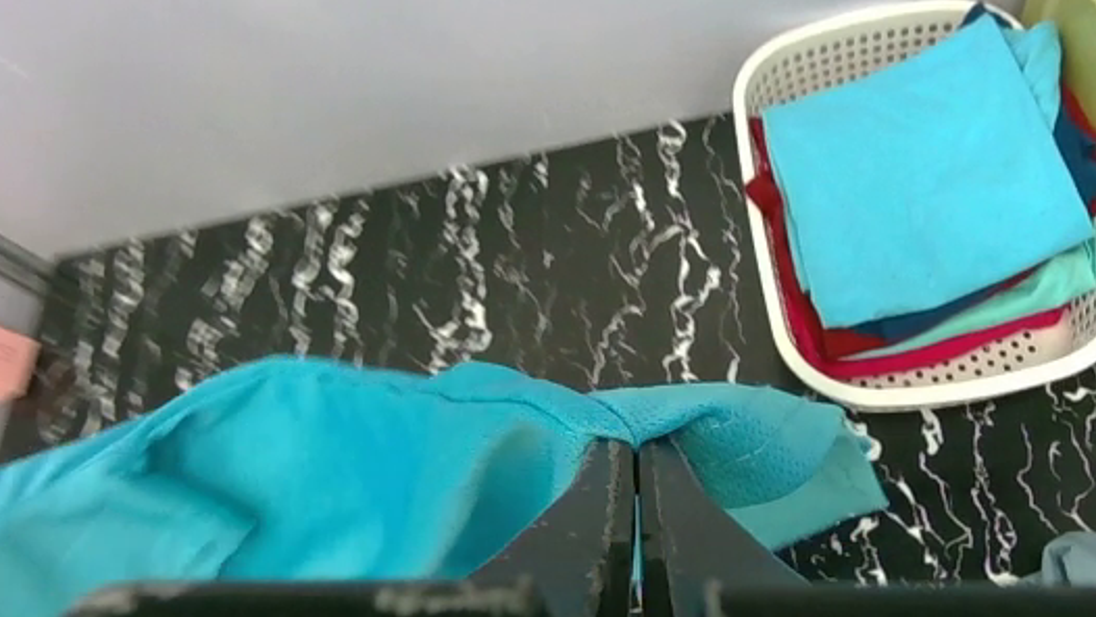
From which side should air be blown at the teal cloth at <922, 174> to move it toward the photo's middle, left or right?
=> right
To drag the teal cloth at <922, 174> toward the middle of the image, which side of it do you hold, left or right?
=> left
